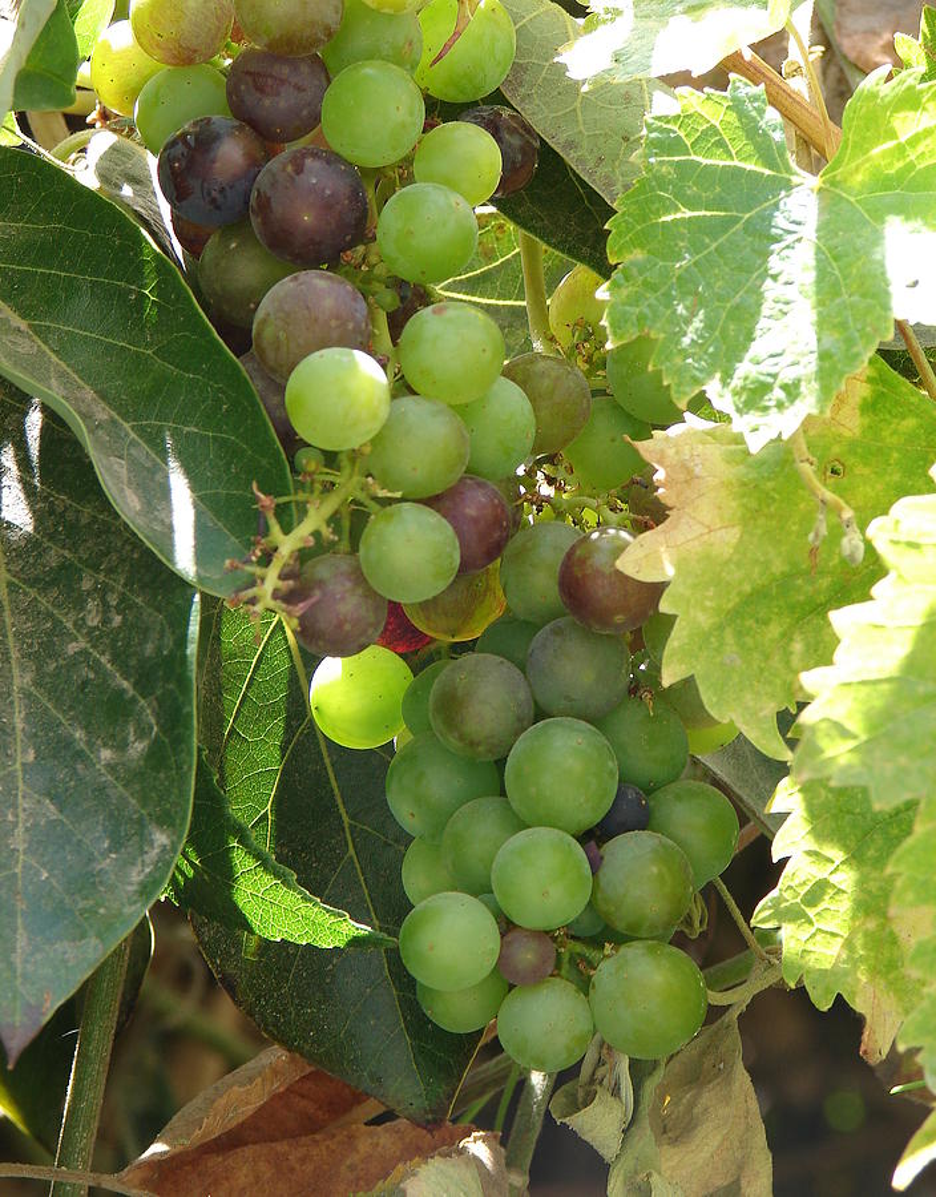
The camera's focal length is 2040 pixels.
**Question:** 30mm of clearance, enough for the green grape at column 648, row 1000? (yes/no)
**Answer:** Yes.

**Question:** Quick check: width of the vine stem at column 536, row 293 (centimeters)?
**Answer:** 0.3cm.

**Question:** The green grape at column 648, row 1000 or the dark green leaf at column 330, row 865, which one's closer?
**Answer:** The green grape.

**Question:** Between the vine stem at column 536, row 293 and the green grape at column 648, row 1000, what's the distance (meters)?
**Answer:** 0.110m.

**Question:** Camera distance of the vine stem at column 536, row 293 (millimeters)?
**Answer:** 310mm.

